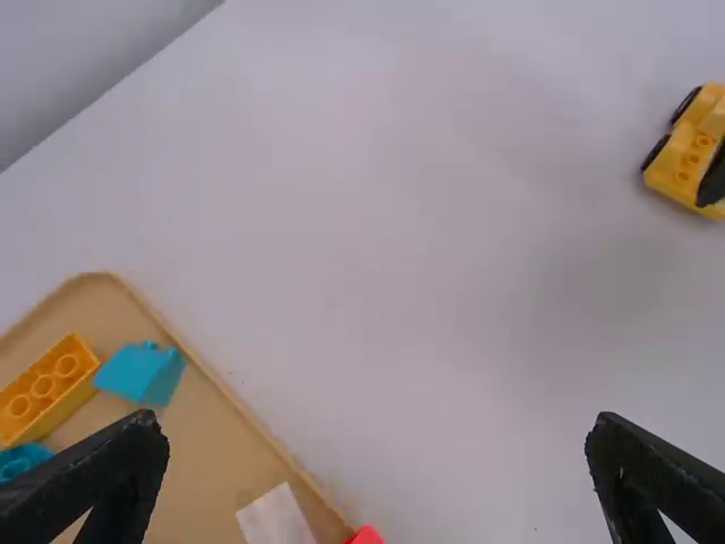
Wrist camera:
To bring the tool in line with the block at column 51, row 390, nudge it left.
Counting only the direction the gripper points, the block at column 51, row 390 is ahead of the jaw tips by 13.2 centimetres.
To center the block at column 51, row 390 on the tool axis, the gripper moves 18.9 centimetres to the left and 10.1 centimetres down.
